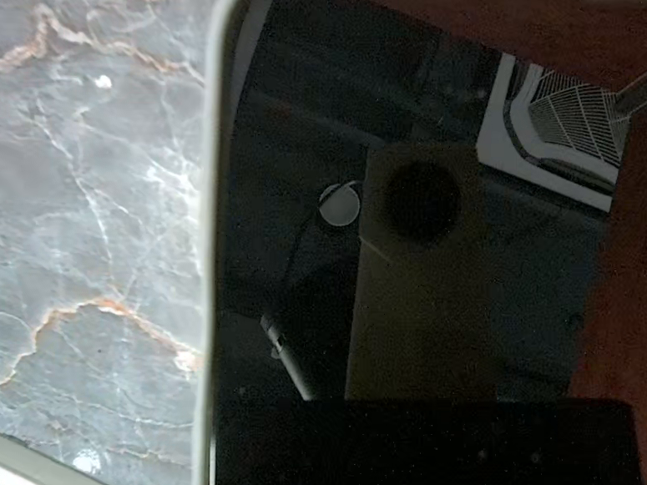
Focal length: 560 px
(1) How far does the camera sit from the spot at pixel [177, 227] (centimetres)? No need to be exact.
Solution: about 15 cm
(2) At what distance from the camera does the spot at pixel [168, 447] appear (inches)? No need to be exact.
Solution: about 7 in
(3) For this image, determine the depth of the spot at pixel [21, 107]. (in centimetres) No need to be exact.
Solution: about 16 cm
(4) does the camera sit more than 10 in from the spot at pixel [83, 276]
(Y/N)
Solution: N
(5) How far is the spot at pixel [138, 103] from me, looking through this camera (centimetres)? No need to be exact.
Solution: about 14 cm
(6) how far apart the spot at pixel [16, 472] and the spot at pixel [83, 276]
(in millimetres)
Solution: about 87 mm
